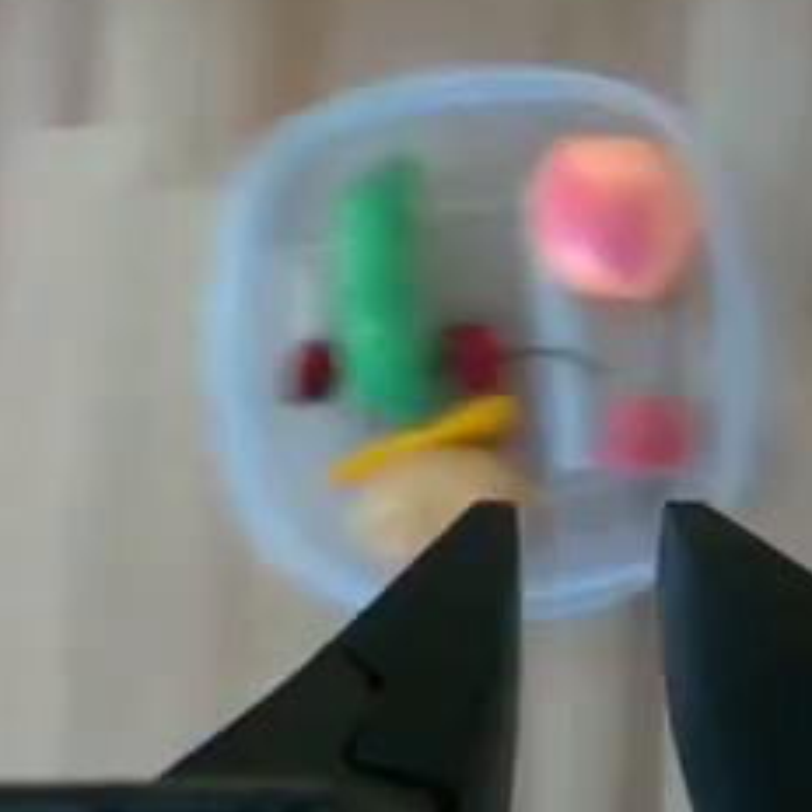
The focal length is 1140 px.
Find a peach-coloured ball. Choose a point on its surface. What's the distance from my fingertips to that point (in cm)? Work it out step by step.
Where the fingertips would meet: pixel (611, 564), depth ≈ 11.0 cm
Peach-coloured ball: pixel (610, 190), depth ≈ 34.0 cm
Forward = object depth − fingertip depth = 34.0 − 11.0 = 23.0 cm
Right of the fingertips ≈ 2.1 cm
Down from the fingertips ≈ -7.1 cm
Straight-line distance = √(forward² + right² + down²) = √(23.0² + 2.1² + (-7.1)²) = 24.2 cm
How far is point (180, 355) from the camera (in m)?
0.407
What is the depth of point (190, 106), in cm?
41.3
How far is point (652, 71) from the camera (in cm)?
38.9
